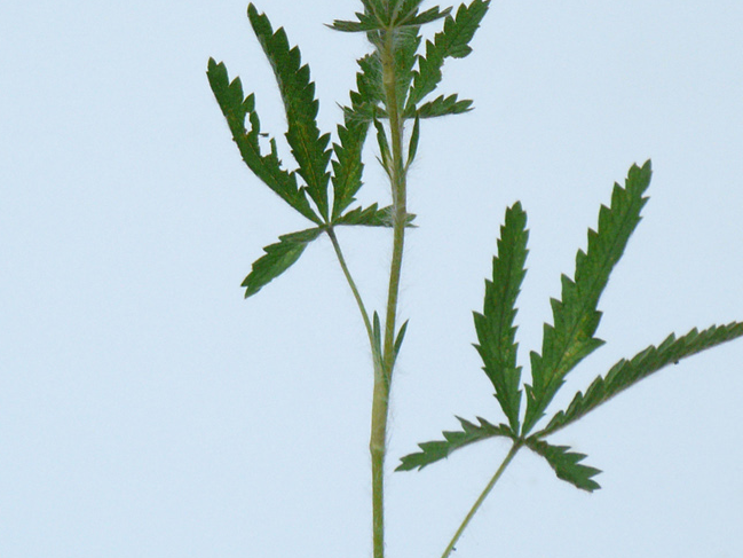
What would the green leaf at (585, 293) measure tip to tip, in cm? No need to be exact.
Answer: Maybe 7 centimetres.
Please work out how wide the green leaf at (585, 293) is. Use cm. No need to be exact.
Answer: I'd put it at 1 centimetre.
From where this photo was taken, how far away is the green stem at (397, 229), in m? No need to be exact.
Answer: I'd say 0.37 metres.
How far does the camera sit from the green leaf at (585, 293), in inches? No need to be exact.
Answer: 14 inches.
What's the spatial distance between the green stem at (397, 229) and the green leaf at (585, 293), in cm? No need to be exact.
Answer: It comes to 5 centimetres.
